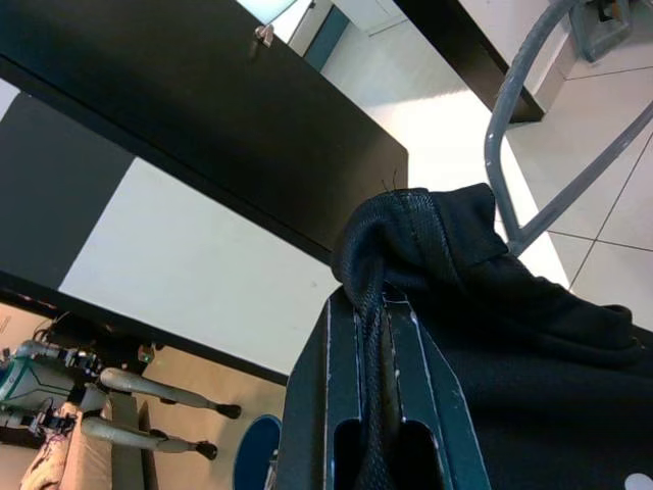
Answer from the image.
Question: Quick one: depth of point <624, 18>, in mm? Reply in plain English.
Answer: Point <624, 18> sits about 1206 mm away.

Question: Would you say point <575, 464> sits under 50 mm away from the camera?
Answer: No

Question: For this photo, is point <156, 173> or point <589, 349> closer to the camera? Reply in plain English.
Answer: Point <589, 349> sits closer.

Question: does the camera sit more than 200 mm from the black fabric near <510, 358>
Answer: No

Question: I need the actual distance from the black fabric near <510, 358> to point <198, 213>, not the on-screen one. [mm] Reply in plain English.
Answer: That's roughly 945 mm.

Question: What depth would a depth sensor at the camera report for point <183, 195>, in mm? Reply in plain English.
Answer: About 966 mm from the camera.

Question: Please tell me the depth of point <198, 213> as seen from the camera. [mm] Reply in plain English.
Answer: Roughly 984 mm.

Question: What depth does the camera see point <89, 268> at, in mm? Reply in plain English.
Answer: Its depth is about 898 mm.

